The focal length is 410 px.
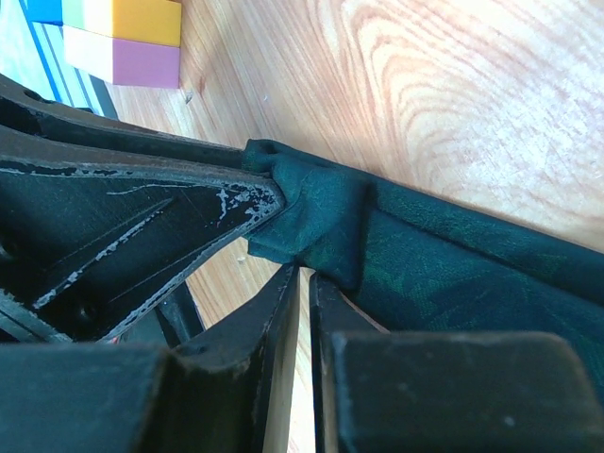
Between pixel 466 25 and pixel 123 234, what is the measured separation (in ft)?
0.370

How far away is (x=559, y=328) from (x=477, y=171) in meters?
0.043

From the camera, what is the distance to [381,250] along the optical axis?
12.3 centimetres

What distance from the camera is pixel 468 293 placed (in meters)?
0.106

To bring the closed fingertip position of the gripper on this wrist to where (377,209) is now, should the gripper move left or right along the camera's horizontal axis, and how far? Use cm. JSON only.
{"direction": "right", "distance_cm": 2.2}

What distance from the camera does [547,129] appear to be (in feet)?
0.296

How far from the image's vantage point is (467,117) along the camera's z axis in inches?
4.06

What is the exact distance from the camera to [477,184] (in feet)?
0.343

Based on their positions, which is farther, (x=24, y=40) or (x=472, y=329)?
(x=24, y=40)

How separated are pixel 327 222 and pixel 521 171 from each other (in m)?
0.058

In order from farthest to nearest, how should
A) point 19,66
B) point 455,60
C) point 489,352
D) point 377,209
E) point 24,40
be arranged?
1. point 19,66
2. point 24,40
3. point 377,209
4. point 455,60
5. point 489,352

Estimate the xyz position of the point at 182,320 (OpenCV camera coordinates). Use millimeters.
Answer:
(-71, 56, 245)

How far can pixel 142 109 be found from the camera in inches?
9.29

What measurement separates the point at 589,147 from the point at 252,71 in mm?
121

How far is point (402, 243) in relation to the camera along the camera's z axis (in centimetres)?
11.8

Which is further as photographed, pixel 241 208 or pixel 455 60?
pixel 241 208

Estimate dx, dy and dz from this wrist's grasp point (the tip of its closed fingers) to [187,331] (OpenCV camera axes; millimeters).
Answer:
(-69, 46, 95)

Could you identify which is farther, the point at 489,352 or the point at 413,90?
the point at 413,90

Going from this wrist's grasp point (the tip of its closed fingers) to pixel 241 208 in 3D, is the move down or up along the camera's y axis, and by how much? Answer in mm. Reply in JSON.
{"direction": "up", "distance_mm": 23}

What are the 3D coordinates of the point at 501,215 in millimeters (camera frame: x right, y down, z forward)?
(51, -3, 101)

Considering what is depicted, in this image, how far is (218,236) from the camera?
0.139m

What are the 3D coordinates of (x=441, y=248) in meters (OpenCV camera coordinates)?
(0.039, 0.006, 0.110)

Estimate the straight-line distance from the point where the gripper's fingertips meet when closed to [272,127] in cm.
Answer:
5.8

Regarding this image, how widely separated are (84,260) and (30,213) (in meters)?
0.019

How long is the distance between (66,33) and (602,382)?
0.865 feet

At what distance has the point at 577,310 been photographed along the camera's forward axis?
87 millimetres

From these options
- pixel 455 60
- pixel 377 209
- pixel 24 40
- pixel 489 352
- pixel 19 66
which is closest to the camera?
pixel 489 352
